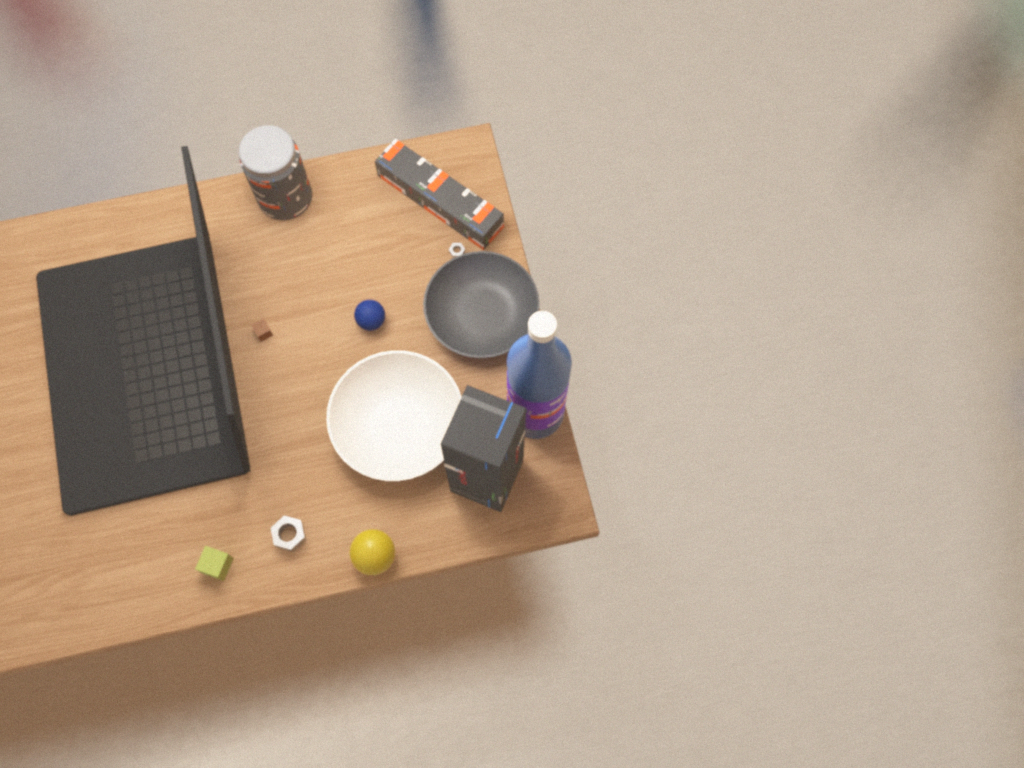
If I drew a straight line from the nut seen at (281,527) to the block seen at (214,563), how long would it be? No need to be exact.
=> That's roughly 0.1 m.
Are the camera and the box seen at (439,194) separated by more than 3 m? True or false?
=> False.
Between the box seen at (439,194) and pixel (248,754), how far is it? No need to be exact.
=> I'd say 1.1 m.
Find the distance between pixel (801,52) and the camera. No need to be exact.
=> Estimated at 2.4 m.
